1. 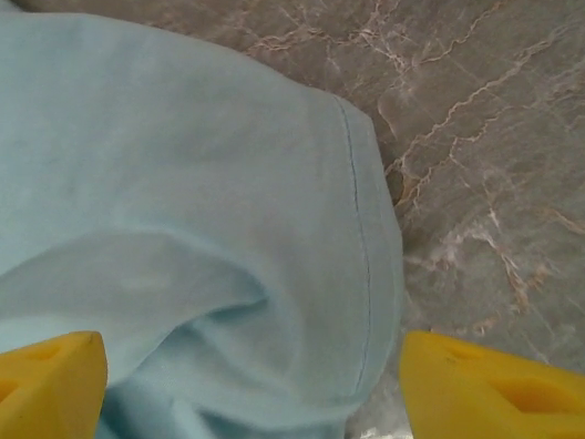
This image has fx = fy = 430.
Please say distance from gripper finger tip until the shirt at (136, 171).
8.3 cm.

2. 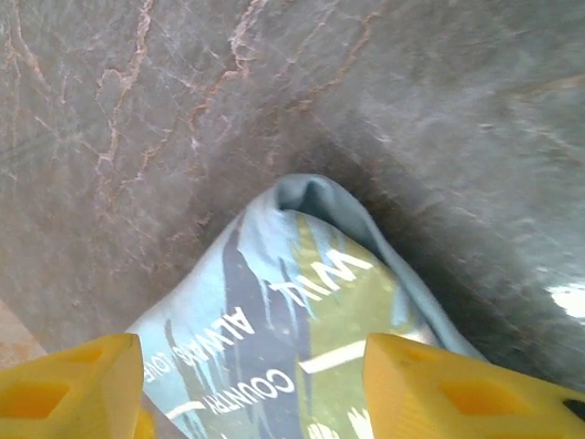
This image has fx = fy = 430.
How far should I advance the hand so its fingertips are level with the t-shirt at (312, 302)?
4.6 cm.

